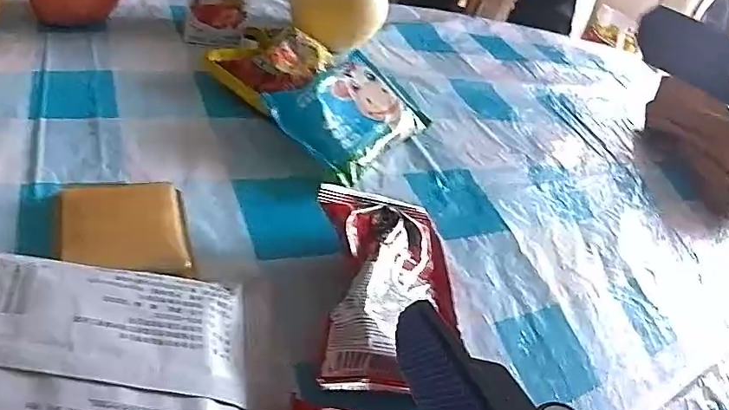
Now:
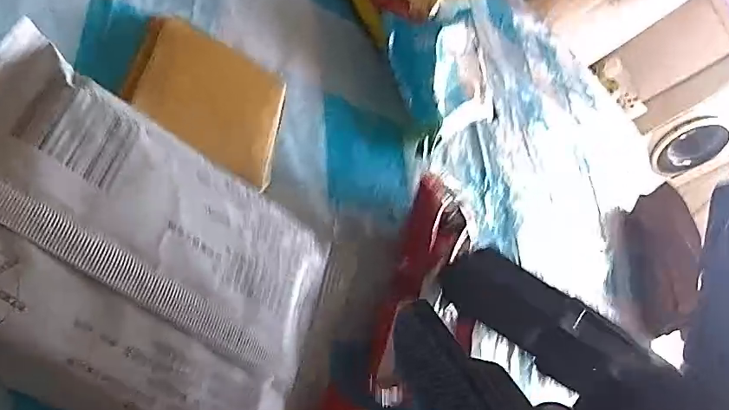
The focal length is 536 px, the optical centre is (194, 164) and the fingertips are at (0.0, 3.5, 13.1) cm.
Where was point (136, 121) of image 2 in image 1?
[33, 263]
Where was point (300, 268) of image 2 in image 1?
[206, 310]
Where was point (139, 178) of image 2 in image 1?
[43, 298]
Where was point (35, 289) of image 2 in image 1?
out of view
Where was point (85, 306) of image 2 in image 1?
[30, 392]
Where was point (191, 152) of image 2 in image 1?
[82, 267]
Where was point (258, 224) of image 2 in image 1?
[154, 293]
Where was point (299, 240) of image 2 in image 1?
[198, 293]
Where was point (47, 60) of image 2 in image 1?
out of view
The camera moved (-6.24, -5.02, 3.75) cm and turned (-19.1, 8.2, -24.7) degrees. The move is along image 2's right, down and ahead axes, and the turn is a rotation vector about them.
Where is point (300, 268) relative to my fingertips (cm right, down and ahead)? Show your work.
Same point in image 1: (206, 310)
Lens distortion: small
Without the rotation = (206, 310) rotated by (19.1, -8.2, 24.7) degrees = (108, 109)
Shift in x = 108 - 300 = -192 px
Pixels from centre = 108 - 194 = -86 px
Depth = (focal length · move right - pixels from centre · move ahead) / shift = (536 · (-6.24) - (-86) · 3.75) / (-192) = (-3344.64 - (-322.5)) / (-192) = -3022.14 / (-192) = 15.7 cm
Right of the camera = (x - centre x) · depth / focal length = (300 - 194) · 15.7 / 536 = 3.1 cm
Down from the camera = (y - centre y) · depth / focal length = (268 - 164) · 15.7 / 536 = 3.0 cm
From the fingertips = (right, down, depth) - fingertips = (3.1, 3.0, 15.7) - (0.0, 3.5, 13.1) = (3.1, -0.5, 2.6) cm
Between the fingers? no
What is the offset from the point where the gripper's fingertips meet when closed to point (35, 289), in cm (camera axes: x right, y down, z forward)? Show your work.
Same point in image 1: out of view, so can't triangulate
Depth by eye ≈ 11.8 cm
Right of the camera ≈ -3.7 cm
Down from the camera ≈ 2.9 cm
From the fingertips = (right, down, depth) - fingertips = (-3.7, 2.9, 11.8) - (0.0, 3.5, 13.1) = (-3.7, -0.6, -1.3) cm
Between the fingers? maybe
